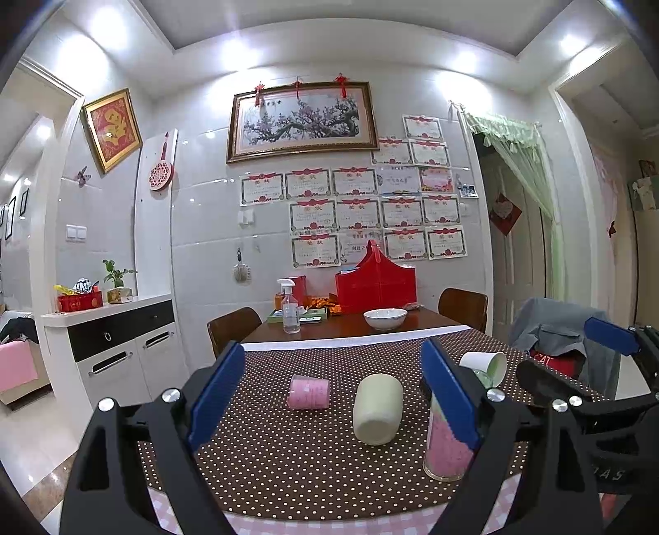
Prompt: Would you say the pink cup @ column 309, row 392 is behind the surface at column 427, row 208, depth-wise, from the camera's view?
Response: No.

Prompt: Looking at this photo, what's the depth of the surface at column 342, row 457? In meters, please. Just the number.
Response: 0.29

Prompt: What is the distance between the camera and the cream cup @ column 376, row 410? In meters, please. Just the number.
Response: 0.31

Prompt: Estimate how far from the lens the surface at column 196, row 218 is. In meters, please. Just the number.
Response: 1.46

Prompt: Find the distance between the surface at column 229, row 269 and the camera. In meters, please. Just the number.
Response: 1.47

